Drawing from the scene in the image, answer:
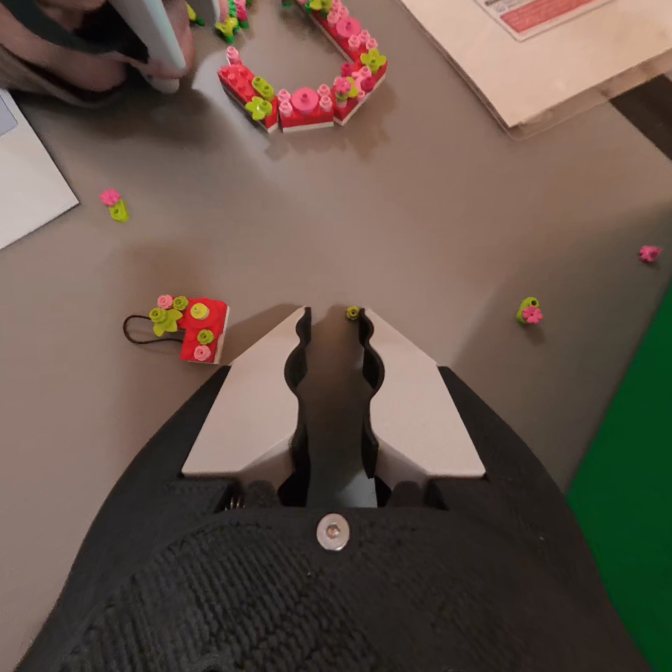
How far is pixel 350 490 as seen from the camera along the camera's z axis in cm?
13.9

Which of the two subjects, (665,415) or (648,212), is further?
(648,212)

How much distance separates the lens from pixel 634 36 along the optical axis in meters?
0.193

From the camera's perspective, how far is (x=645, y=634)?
8.2 centimetres

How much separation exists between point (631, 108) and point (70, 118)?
0.360m

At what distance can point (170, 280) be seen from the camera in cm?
15.9

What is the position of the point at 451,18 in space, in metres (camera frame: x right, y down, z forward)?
(0.080, -0.220, 0.195)

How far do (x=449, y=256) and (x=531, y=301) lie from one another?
0.166ft

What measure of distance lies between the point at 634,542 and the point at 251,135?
0.265 metres

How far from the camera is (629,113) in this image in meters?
0.184

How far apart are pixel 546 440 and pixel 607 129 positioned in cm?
20.1

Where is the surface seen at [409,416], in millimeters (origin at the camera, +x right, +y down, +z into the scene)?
(20, 22, 77)

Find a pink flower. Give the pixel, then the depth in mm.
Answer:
[650,253], 161 mm

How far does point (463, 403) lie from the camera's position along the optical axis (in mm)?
81

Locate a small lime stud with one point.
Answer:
(352, 313)

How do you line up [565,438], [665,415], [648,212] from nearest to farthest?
[665,415] < [565,438] < [648,212]

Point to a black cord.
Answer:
[126, 331]

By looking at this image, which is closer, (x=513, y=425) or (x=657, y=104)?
(x=513, y=425)

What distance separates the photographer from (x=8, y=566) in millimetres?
131

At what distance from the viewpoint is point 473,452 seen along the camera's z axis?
0.068 metres
